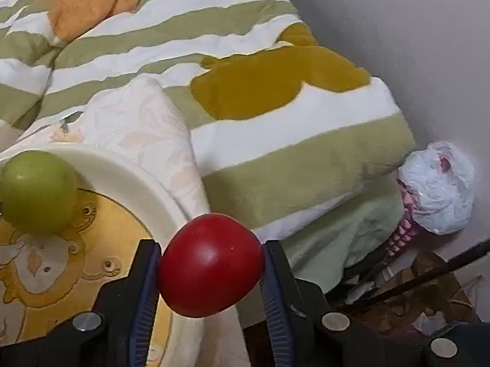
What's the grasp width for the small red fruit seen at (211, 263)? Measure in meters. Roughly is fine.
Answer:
About 0.03 meters.
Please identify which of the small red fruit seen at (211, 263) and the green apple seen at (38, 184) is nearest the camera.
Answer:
The small red fruit.
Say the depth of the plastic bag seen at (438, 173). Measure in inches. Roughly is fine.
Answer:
About 21 inches.
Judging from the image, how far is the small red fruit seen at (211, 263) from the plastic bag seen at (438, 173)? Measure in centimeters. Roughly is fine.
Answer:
About 58 centimeters.
